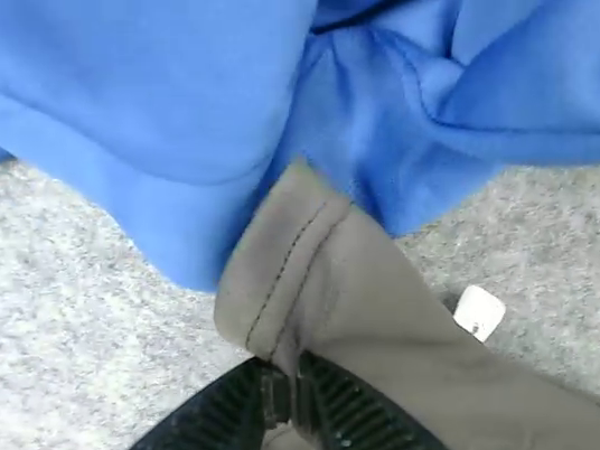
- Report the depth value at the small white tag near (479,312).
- 170 millimeters
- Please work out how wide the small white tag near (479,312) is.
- 16 millimeters
